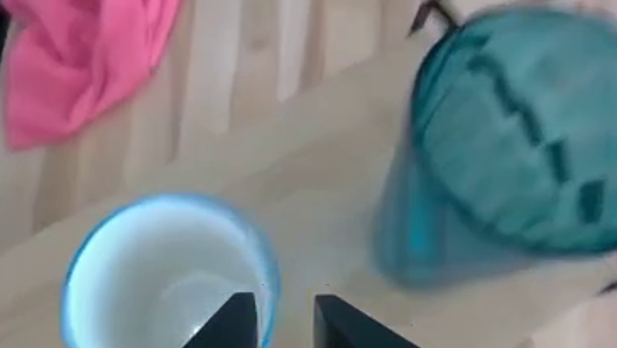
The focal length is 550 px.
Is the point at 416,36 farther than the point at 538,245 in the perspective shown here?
Yes

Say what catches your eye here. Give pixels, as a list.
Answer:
- white mug [166,282]
- teal tumbler [545,149]

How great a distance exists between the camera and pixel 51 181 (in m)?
0.48

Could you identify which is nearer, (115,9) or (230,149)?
(230,149)

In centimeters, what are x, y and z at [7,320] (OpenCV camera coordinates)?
(-17.5, 8.4, 29.7)

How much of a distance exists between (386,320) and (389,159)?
9.9 cm

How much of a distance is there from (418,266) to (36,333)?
0.22 meters

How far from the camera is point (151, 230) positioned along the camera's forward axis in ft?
0.76

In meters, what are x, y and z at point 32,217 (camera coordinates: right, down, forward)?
(-0.247, 0.038, 0.469)

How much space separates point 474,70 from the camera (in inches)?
8.57

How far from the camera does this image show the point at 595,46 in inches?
8.01

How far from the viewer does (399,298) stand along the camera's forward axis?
1.058 ft

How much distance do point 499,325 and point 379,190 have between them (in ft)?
0.34

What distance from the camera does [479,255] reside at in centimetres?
20.3

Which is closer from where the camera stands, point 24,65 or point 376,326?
point 376,326

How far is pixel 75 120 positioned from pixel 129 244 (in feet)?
1.00

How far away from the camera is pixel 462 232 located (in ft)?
0.63

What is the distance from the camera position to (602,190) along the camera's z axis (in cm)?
19.7
